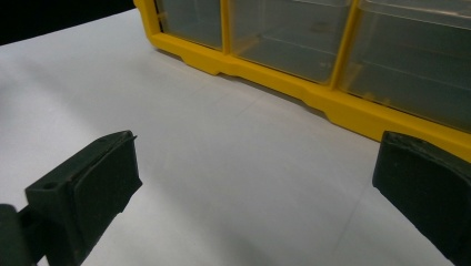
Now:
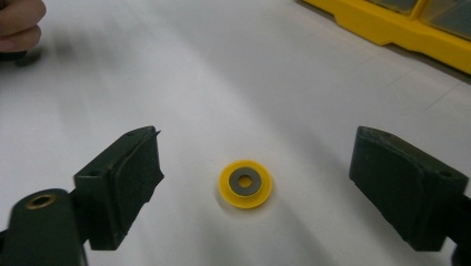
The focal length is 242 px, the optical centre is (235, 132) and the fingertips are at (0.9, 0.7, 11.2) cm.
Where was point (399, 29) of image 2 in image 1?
[218, 62]
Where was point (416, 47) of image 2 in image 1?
[233, 73]
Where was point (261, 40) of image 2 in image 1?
[121, 84]
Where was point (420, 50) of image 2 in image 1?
[237, 74]
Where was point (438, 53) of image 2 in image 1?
[246, 75]
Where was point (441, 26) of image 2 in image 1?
[244, 57]
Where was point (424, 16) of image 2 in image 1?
[233, 51]
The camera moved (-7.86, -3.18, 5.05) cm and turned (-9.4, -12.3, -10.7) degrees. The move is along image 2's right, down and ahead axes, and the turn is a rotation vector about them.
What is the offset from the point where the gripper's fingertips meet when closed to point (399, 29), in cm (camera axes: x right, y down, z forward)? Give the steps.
In image 1: (218, 62)
Lens distortion: small
Corrected for the turn = (218, 62) rotated by (9.4, 12.3, 10.7) degrees = (289, 18)
Parallax in x = 289 - 399 = -110 px
Pixels from centre = 289 - 235 = 54 px
Depth = (focal length × move right - pixels from centre × move ahead) / parallax = (242 × (-7.86) - 54 × 5.05) / (-110) = (-1902.12 - 272.7) / (-110) = -2174.82 / (-110) = 19.8 cm
Right of the camera ≈ 13.6 cm
Down from the camera ≈ -8.5 cm
From the fingertips = (right, down, depth) - fingertips = (13.6, -8.5, 19.8) - (0.9, 0.7, 11.2) = (12.7, -9.2, 8.6) cm
Between the fingers? no
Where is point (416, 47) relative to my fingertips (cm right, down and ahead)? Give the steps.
In image 1: (233, 73)
Lens distortion: small
Corrected for the turn = (233, 73) rotated by (9.4, 12.3, 10.7) degrees = (303, 32)
Parallax in x = 303 - 416 = -113 px
Pixels from centre = 303 - 235 = 68 px
Depth = (focal length × move right - pixels from centre × move ahead) / parallax = (242 × (-7.86) - 68 × 5.05) / (-113) = (-1902.12 - 343.4) / (-113) = -2245.52 / (-113) = 19.9 cm
Right of the camera ≈ 15.1 cm
Down from the camera ≈ -7.1 cm
From the fingertips = (right, down, depth) - fingertips = (15.1, -7.1, 19.9) - (0.9, 0.7, 11.2) = (14.2, -7.8, 8.7) cm
Between the fingers? no
